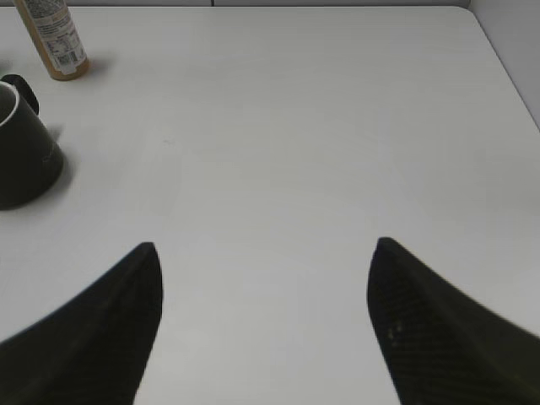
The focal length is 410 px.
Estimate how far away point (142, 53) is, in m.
0.555
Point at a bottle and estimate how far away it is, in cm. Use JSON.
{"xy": [47, 20], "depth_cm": 46.4}
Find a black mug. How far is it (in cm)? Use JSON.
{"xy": [30, 156], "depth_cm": 37.4}
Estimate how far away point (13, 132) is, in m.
0.349
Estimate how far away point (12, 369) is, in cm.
6.3
